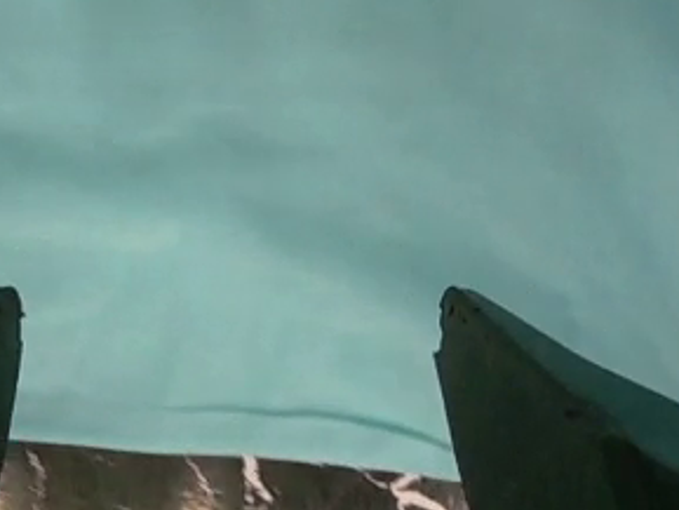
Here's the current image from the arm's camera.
How far is point (473,358) from where the picture was taken? A rough figure will do. Answer: around 13 centimetres
Looking at this photo, is point (579,36) farther from the camera than point (299,417)? Answer: no
How far is point (276,219) from me, looking through this camera? A rough figure will do. Answer: around 26 centimetres
